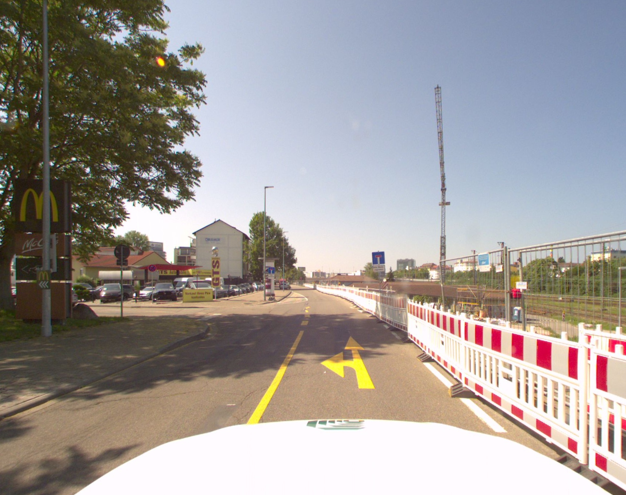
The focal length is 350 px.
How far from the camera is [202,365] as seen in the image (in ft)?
23.0

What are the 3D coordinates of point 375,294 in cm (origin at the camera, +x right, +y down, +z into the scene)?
(269, 202, 1483)

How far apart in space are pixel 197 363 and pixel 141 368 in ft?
3.37

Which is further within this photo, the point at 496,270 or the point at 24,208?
the point at 24,208

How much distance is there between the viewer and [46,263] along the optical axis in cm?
1114

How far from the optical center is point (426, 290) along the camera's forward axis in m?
74.0

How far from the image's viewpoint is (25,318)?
1100 cm

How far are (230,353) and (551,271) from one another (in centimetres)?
664

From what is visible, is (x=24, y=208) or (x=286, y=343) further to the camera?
(x=24, y=208)

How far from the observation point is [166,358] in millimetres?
7829

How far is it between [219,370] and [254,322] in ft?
26.2

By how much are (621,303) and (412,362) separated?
21583mm

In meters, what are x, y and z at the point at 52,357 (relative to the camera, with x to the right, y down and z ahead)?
(-5.25, 2.21, 7.23)

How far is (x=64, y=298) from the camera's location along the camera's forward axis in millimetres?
11022

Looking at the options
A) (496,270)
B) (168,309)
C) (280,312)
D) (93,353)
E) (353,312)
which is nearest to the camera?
(496,270)

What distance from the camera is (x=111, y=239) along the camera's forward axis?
57.9 ft

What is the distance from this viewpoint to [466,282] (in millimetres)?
6461

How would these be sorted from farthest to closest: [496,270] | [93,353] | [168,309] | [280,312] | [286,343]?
[168,309] > [280,312] > [286,343] > [93,353] > [496,270]

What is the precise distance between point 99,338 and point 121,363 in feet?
9.85

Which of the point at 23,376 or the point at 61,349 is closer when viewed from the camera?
the point at 23,376

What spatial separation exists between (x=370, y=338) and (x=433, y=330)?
3.40 meters

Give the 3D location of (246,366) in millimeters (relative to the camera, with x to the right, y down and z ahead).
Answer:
(-1275, 2276, 6739)

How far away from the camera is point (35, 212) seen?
11159 millimetres
